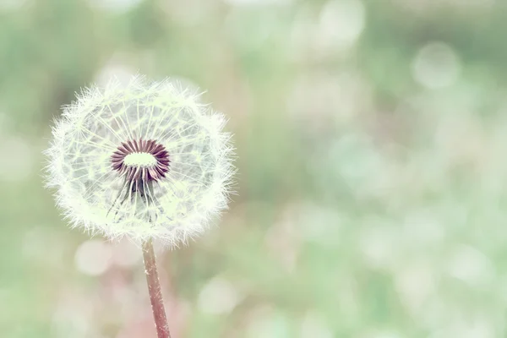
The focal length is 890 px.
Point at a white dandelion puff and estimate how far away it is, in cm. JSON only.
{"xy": [140, 162], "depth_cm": 20.4}
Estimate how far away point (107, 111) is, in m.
0.224
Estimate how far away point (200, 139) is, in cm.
22.8
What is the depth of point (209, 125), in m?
0.230
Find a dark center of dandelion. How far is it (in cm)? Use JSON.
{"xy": [141, 161], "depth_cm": 20.4}
